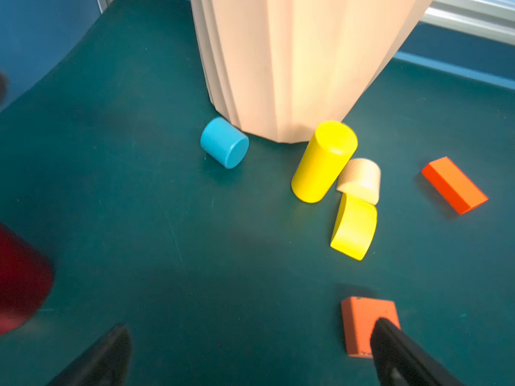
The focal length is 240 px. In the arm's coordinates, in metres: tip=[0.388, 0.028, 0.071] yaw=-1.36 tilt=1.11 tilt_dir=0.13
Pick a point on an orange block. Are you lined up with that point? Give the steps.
Orange block: pixel (464, 196)
Spot straight below the gripper: (234, 342)
Error right in the picture ≈ 0.195 m
Error up in the picture ≈ 0.103 m
Picture right, in the arm's axes = (cos(yaw), sin(yaw)) = (cos(-1.36), sin(-1.36)) = (0.209, -0.978)
Picture up, in the arm's axes = (-sin(yaw), cos(yaw)) = (0.978, 0.209)
Move = error right × picture right + error up × picture up = 0.195 × (0.209, -0.978) + 0.103 × (0.978, 0.209) = (0.141, -0.169) m
New position = tip + move = (0.388, 0.028) + (0.141, -0.169) = (0.529, -0.141) m
Length of the move = √(0.141² + (-0.169)²) = 0.220 m
Lined up (within 0.02 m)? 0.220 ≥ 0.02, so no
